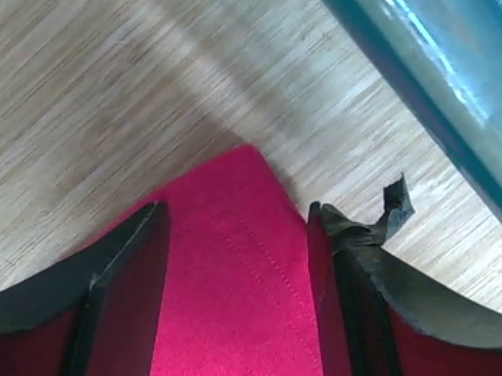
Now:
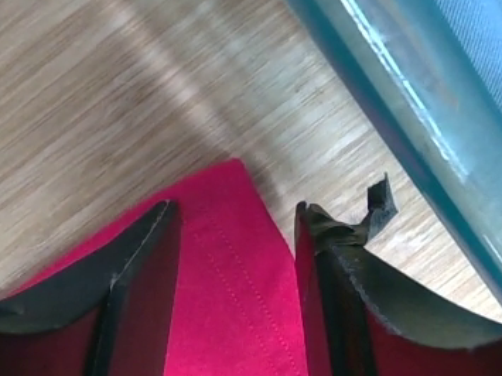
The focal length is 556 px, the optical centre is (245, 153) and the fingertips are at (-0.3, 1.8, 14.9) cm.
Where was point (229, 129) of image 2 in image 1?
[234, 84]
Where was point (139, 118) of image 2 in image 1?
[136, 78]
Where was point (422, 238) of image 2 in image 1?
[444, 186]
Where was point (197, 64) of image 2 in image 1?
[193, 16]
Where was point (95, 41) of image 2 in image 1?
out of view
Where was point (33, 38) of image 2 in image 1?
[17, 1]
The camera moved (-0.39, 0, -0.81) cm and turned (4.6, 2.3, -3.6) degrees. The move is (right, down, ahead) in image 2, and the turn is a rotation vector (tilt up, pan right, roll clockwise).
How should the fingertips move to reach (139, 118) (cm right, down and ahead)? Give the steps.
Match in image 1: (136, 78)
Lens distortion: small
Corrected for the turn = (136, 78) rotated by (-4.6, -2.3, 3.6) degrees = (117, 115)
Disparity in x = 117 - 139 = -22 px
Pixels from centre = 117 - 245 = -128 px
Depth = (focal length * move right - pixels from centre * move ahead) / disparity = (556 * (-0.39) - (-128) * (-0.81)) / (-22) = (-216.84 - 103.68) / (-22) = -320.52 / (-22) = 14.6 cm
Right of the camera = (x - centre x) * depth / focal length = (139 - 245) * 14.6 / 556 = -2.8 cm
Down from the camera = (y - centre y) * depth / focal length = (118 - 153) * 14.6 / 556 = -0.9 cm
From the fingertips = (right, down, depth) - fingertips = (-2.8, -0.9, 14.6) - (-0.3, 1.8, 14.9) = (-2.5, -2.7, -0.3) cm
Between the fingers? no
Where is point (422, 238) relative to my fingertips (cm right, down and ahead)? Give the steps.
Match in image 1: (444, 186)
Lens distortion: small
Corrected for the turn = (444, 186) rotated by (-4.6, -2.3, 3.6) degrees = (417, 242)
Disparity in x = 417 - 422 = -5 px, too small to triangulate
Depth ~ 18.0 cm
Right of the camera = (x - centre x) * depth / focal length = (422 - 245) * 18.0 / 556 = 5.7 cm
Down from the camera = (y - centre y) * depth / focal length = (238 - 153) * 18.0 / 556 = 2.8 cm
From the fingertips = (right, down, depth) - fingertips = (5.7, 2.8, 18.0) - (-0.3, 1.8, 14.9) = (6.0, 1.0, 3.1) cm
Between the fingers? no
